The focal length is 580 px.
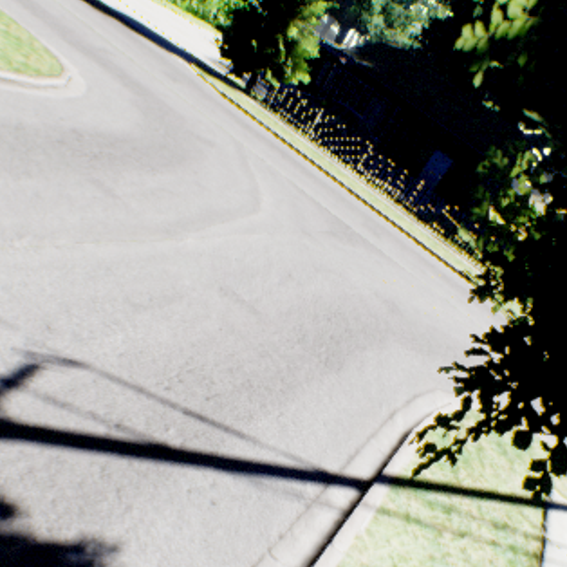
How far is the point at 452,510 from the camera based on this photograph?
6.13 m

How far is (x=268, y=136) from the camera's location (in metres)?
20.7

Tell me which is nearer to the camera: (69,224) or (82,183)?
(69,224)

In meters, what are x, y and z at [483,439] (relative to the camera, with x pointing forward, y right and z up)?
(8.29, 3.03, -2.37)

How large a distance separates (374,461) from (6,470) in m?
3.95

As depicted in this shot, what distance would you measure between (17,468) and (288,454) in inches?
102

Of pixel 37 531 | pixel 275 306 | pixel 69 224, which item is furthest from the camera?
pixel 275 306

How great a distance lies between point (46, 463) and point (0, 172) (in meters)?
4.76

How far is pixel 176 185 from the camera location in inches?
429

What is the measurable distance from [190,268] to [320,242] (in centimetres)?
518

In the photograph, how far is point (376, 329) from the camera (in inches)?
399

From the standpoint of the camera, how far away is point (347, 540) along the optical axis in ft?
15.7

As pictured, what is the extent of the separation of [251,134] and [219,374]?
1403 cm

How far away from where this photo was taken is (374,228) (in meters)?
17.6

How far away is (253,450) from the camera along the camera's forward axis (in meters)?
5.44

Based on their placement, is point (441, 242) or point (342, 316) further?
point (441, 242)

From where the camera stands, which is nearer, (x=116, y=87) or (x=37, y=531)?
(x=37, y=531)

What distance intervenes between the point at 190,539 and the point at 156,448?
0.91m

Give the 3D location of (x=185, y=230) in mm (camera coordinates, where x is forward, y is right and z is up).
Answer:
(9302, -1484, 750)

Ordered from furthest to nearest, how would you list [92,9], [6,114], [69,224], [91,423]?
[92,9] → [6,114] → [69,224] → [91,423]

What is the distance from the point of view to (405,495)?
589 centimetres

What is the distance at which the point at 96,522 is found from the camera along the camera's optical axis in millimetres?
3860

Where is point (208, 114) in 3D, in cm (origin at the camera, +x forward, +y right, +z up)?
(1791, -208, 469)
